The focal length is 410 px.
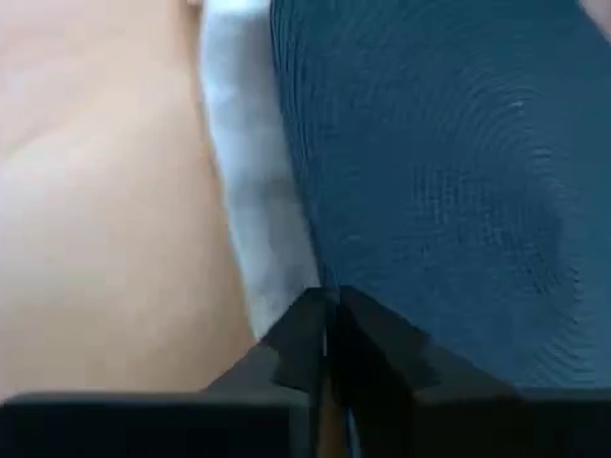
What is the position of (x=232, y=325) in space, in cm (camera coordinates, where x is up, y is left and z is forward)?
(-3.0, 2.3, 12.7)

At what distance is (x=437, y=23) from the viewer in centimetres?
16.6

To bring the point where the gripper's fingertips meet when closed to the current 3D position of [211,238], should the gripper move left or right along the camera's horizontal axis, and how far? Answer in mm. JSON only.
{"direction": "left", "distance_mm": 36}

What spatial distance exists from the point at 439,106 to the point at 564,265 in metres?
0.09

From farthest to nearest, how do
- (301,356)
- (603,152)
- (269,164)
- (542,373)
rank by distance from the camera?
(603,152)
(542,373)
(269,164)
(301,356)

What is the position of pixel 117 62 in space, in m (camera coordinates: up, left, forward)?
(0.051, 0.057, 0.124)

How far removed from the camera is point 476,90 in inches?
6.71

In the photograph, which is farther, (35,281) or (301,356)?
(35,281)

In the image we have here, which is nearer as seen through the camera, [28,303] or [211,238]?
[28,303]

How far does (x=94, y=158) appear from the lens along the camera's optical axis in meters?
0.12

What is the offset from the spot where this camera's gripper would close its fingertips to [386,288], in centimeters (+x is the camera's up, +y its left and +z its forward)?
(0.2, -1.9, 2.1)

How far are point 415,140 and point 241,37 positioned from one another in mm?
69

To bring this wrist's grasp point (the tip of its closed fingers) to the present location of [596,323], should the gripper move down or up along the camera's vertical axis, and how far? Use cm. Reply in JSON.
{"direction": "down", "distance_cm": 2.0}

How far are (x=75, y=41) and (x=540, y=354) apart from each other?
191 millimetres

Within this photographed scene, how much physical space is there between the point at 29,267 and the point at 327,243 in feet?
0.26

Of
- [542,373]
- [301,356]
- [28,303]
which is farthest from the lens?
[542,373]

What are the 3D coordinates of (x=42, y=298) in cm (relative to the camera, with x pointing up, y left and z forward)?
(-1.8, 6.7, 10.2)

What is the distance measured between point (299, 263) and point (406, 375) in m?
0.06

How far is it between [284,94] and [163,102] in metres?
0.04

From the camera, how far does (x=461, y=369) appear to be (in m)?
0.06

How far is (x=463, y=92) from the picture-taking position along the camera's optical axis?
166 mm

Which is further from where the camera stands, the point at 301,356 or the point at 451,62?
the point at 451,62

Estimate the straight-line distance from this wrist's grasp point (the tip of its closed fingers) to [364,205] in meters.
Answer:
0.04

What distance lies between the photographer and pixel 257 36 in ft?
0.41

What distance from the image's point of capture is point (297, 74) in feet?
0.42

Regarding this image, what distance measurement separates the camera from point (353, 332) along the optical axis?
81mm

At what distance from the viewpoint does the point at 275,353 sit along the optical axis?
67mm
